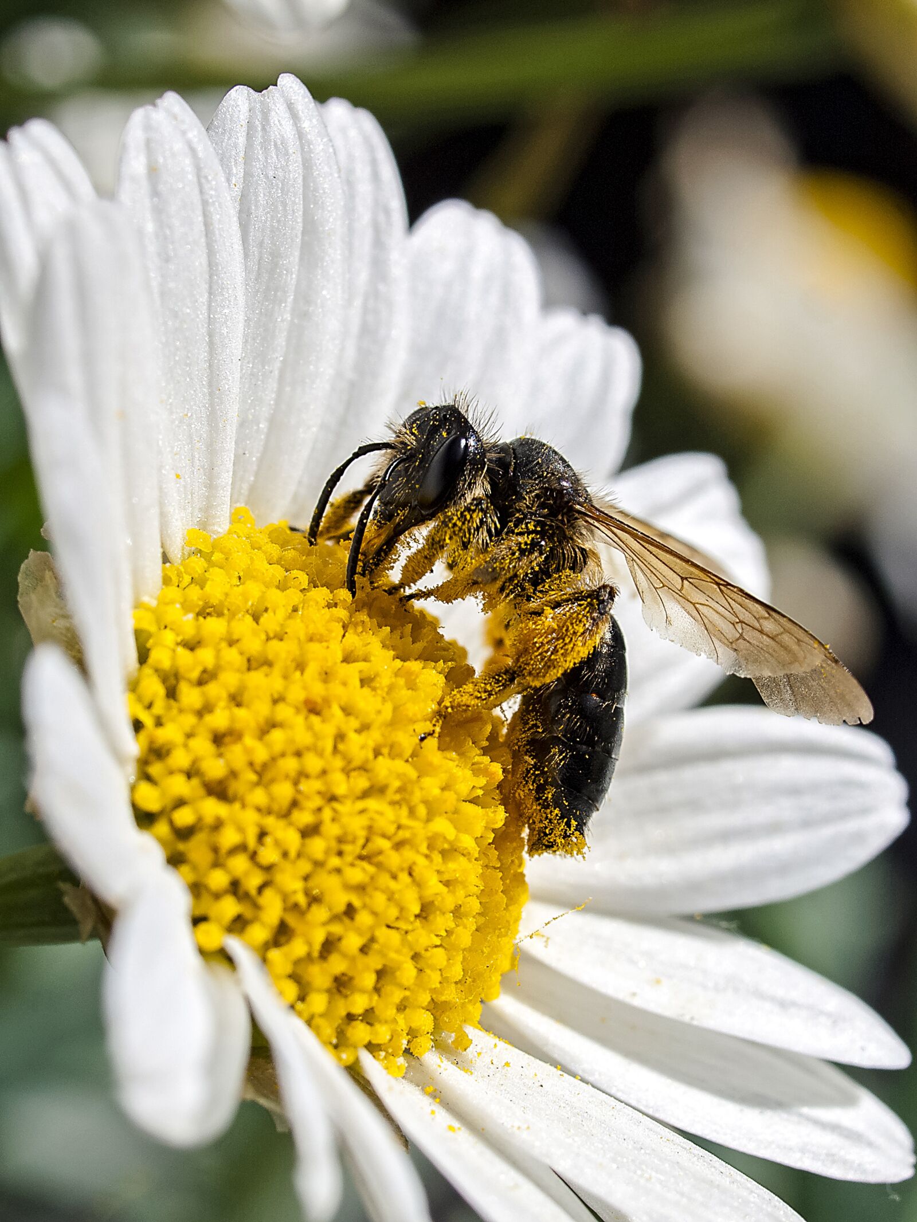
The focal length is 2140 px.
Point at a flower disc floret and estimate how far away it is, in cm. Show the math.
Location: (325, 788)
Opposite edges: (203, 534), (457, 1042)
Apparent span = √((457 − 203)² + (1042 − 534)²) = 568 px
True span ≈ 1.3 cm
Depth = focal length × true span ÷ apparent span = 2140 × 1.3 ÷ 568 = 4.9 cm
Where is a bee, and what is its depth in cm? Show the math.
Location: (557, 600)
Opposite edges: (347, 458), (856, 722)
Apparent span = √((856 − 347)² + (722 − 458)²) = 573 px
True span ≈ 1.3 cm
Depth = focal length × true span ÷ apparent span = 2140 × 1.3 ÷ 573 = 4.9 cm
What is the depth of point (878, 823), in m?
0.058
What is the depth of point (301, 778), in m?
0.046
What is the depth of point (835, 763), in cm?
5.9
